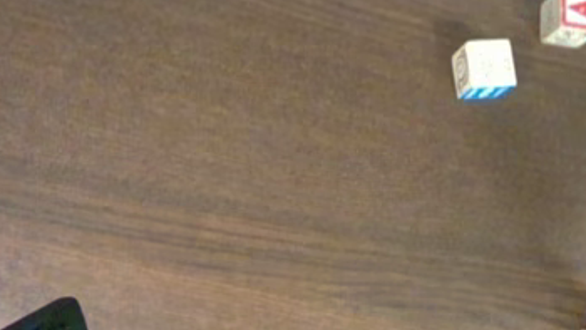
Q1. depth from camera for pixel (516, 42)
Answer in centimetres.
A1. 36.4

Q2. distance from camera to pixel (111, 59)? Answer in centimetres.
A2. 35.5

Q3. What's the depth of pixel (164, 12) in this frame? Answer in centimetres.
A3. 36.1

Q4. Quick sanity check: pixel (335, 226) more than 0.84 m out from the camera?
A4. no

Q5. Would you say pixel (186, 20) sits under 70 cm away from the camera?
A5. yes

